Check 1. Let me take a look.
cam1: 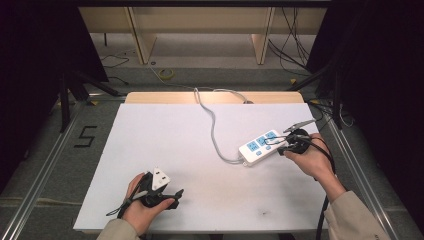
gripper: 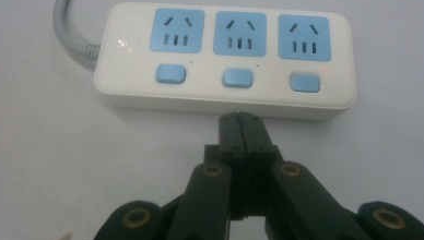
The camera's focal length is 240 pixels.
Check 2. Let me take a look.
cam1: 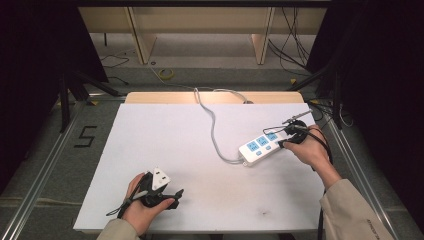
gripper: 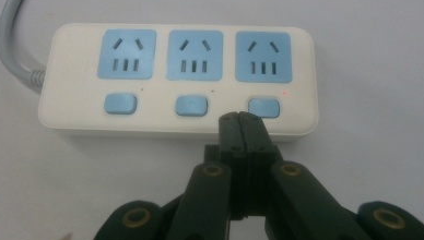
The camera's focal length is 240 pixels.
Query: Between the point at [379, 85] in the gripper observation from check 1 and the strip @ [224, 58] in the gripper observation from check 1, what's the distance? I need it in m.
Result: 0.12
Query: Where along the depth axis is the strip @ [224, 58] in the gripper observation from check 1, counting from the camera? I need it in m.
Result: 0.15
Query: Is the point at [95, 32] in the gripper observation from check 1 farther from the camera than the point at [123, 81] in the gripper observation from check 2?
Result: Yes.
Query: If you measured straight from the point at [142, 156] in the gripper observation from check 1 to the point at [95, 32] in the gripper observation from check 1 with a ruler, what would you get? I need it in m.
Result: 0.11
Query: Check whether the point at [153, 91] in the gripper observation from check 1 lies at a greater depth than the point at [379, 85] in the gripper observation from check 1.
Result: No.
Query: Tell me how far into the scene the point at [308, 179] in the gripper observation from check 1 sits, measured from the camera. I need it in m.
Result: 0.07
